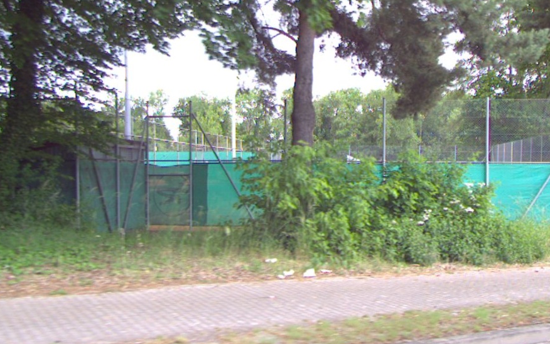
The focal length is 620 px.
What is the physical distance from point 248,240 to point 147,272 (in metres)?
2.59

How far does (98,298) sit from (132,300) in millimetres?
378

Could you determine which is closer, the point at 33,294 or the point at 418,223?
the point at 33,294

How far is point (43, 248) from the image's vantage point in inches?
370

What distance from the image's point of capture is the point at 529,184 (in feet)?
60.2

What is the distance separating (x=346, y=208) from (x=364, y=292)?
355cm

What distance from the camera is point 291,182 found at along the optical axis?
1136 centimetres

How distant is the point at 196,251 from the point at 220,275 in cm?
204

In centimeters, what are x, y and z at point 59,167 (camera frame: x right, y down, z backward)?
(-537, -10, -1551)

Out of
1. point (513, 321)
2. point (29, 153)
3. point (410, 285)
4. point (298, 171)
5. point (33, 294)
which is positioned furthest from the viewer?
point (29, 153)

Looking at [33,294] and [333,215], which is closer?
[33,294]

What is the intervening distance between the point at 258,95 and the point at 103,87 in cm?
386

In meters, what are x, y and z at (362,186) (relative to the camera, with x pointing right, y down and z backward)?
(1.62, 0.26, -11.43)

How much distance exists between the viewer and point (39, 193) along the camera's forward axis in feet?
45.1

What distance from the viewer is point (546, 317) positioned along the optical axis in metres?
6.81

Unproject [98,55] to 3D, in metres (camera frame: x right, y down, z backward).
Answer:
(-3.60, -2.27, -12.73)

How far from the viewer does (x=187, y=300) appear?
7011mm

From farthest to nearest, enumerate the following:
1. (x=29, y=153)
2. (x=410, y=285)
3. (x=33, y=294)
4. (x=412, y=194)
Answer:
(x=29, y=153) > (x=412, y=194) > (x=410, y=285) > (x=33, y=294)

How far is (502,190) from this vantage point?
60.7ft

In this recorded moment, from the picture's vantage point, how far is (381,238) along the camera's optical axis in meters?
11.2

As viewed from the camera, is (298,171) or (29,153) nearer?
(298,171)

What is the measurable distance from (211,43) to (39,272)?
12.1 ft

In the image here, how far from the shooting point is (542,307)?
7224mm
